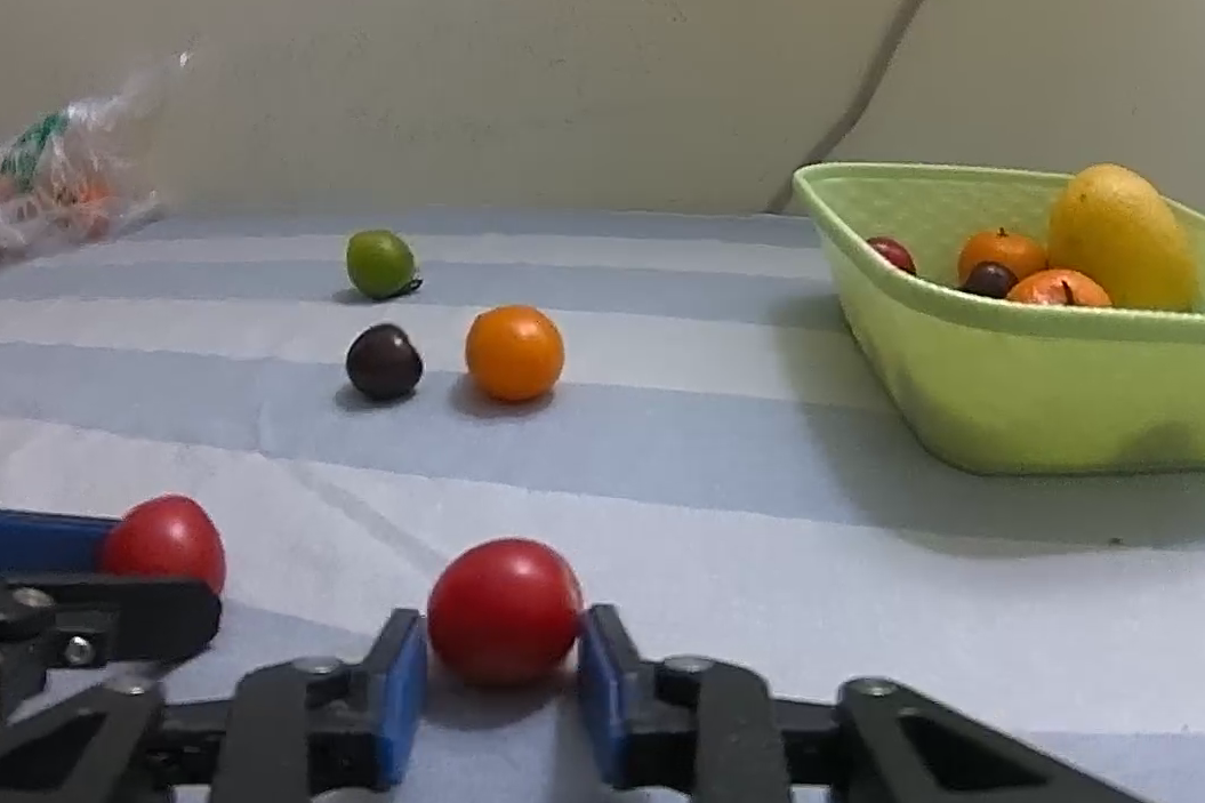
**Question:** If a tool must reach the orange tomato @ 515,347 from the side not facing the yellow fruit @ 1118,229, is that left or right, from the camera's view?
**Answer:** left

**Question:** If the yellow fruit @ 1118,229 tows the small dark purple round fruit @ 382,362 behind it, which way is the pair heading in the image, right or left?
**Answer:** right

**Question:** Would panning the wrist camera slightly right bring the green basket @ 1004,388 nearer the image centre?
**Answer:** yes

